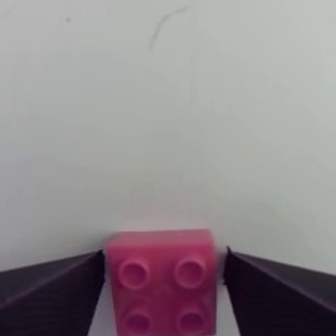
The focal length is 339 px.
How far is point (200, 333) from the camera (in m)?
0.093
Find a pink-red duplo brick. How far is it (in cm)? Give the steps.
Location: (165, 283)
Opposite edges: (110, 286), (216, 282)
Apparent size = sqrt((216 - 110)^2 + (286 - 282)^2) = 106 px
Actual size: about 3.0 cm
Depth = focal length * actual size / apparent size = 339 * 3.0 / 106 = 9.6 cm
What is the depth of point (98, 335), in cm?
11.8
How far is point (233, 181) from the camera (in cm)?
11.4
